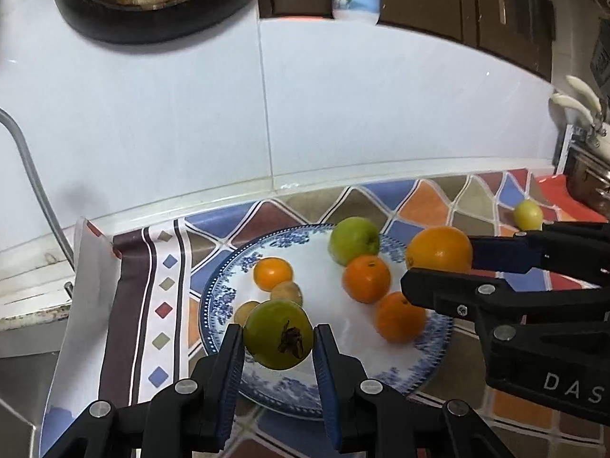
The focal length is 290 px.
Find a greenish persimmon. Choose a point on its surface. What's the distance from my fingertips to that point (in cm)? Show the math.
Where the fingertips would meet: at (277, 334), depth ≈ 13.1 cm
Greenish persimmon: at (279, 335), depth ≈ 10.4 cm
Ahead = object depth - fingertip depth = 10.4 - 13.1 = -2.7 cm
Right of the fingertips ≈ 0.1 cm
Down from the fingertips ≈ -0.7 cm
Straight-line distance = sqrt(ahead^2 + right^2 + down^2) = sqrt((-2.7)^2 + 0.1^2 + (-0.7)^2) = 2.8 cm
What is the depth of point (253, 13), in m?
0.216
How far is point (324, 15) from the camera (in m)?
0.278
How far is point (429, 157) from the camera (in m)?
0.373
